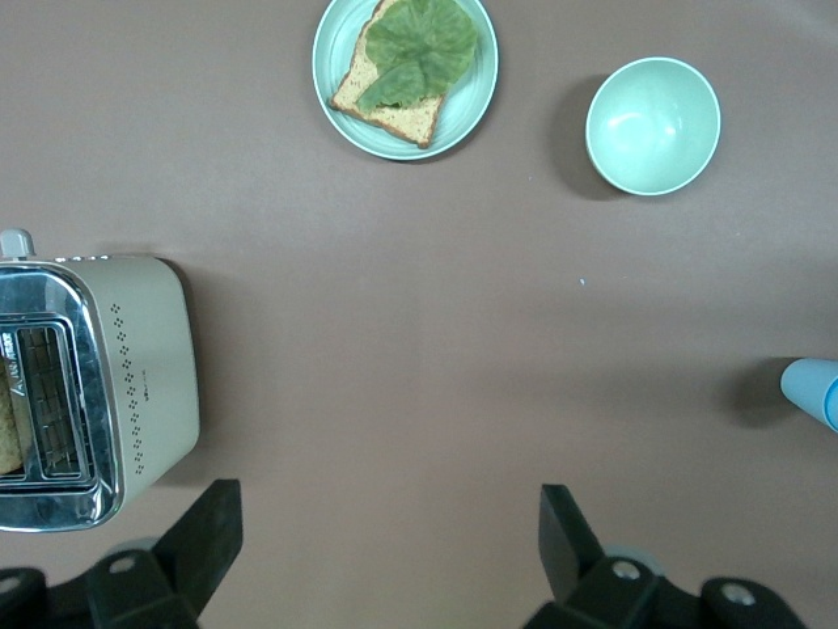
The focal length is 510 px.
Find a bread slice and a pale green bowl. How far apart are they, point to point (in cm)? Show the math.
Bread slice: at (409, 123), depth ≈ 54.8 cm
Pale green bowl: at (652, 127), depth ≈ 55.2 cm
Difference across the image ≈ 26.7 cm
Depth difference = 55.2 − 54.8 = 0.4 cm
Straight-line distance = √(difference across the image² + depth difference²) = √(26.7² + 0.4²) = 26.7 cm
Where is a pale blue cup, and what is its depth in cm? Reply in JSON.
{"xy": [809, 379], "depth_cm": 54.6}
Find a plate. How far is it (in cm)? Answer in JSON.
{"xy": [333, 25], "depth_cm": 54.4}
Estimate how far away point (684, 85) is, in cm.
51.8
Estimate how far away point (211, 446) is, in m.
0.641
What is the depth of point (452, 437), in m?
0.626
